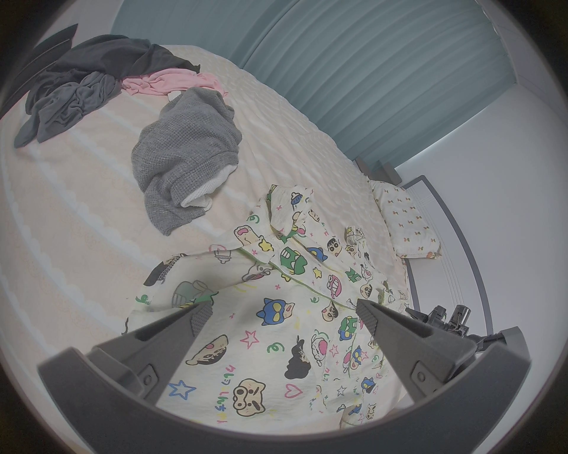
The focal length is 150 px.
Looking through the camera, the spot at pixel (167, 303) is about 4.8 inches away.
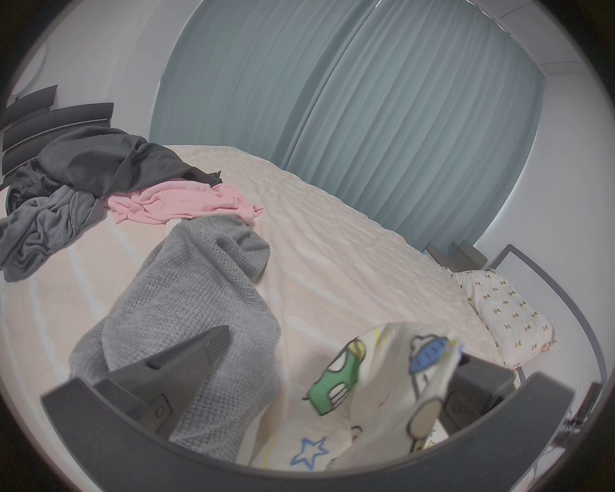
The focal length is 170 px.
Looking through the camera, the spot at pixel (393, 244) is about 27.4 inches away.
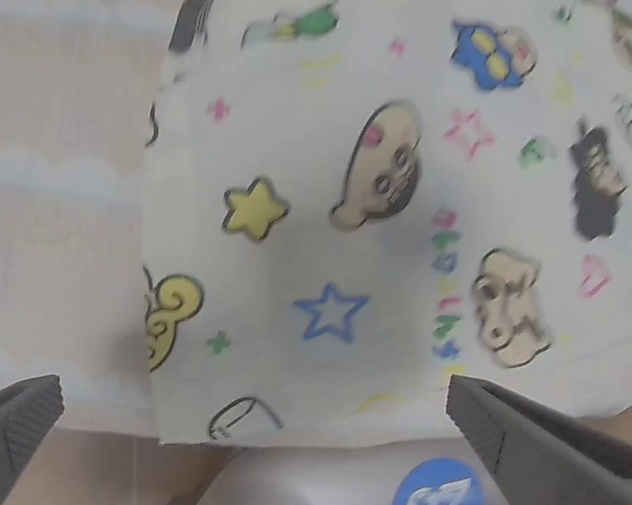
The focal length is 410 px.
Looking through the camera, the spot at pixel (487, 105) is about 7.1 inches away.
